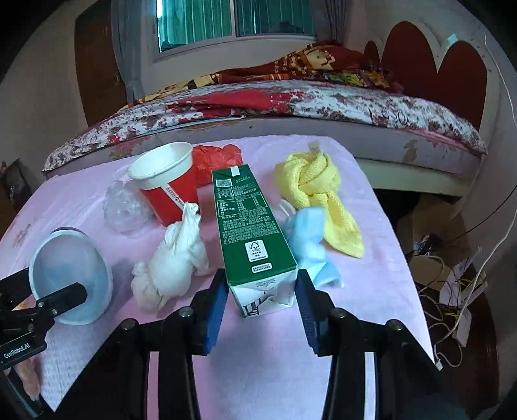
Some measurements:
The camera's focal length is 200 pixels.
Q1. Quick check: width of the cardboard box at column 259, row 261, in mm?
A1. 37

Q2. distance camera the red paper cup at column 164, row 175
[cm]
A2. 15.4

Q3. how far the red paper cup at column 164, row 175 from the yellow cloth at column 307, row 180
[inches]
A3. 5.1

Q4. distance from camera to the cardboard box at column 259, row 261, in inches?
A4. 4.2

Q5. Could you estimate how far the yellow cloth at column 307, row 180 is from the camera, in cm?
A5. 18.2

